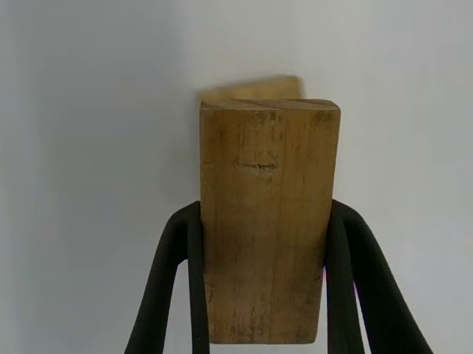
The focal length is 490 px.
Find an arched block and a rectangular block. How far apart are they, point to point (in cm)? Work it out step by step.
Arched block: pixel (250, 87), depth ≈ 19.6 cm
Rectangular block: pixel (268, 221), depth ≈ 12.0 cm
Difference across the image ≈ 5.7 cm
Depth difference = 19.6 - 12.0 = 7.6 cm
Total distance = sqrt(difference across the image^2 + depth difference^2) = sqrt(5.7^2 + 7.6^2) = 9.5 cm
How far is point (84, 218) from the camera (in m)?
0.207
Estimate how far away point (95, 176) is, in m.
0.202
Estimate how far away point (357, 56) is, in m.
0.196
